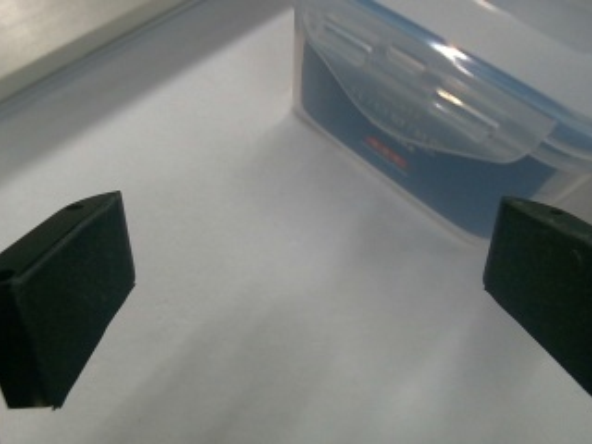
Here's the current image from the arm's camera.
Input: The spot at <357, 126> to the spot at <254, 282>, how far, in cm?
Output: 7.3cm
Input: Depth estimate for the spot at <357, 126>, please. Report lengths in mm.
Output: 160mm
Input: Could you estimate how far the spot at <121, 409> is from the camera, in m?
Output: 0.119m
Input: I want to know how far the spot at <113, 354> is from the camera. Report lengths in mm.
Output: 128mm
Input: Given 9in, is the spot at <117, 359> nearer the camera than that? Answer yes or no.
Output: Yes
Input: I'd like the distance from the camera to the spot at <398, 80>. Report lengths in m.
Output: 0.123m
